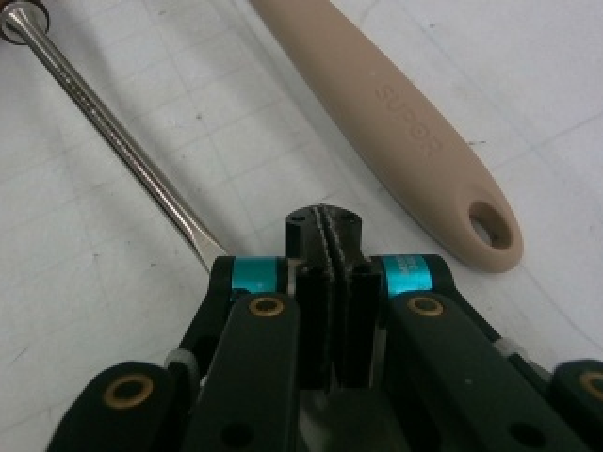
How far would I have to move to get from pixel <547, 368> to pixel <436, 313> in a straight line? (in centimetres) That's roughly 4.9 centimetres.
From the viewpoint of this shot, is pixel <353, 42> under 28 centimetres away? yep
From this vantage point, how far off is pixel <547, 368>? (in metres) It's about 0.099 metres away.
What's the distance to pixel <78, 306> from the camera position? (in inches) Roughly 4.5 inches.
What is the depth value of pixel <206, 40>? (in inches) About 5.9 inches.
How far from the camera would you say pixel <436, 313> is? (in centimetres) Looks like 6.9 centimetres.
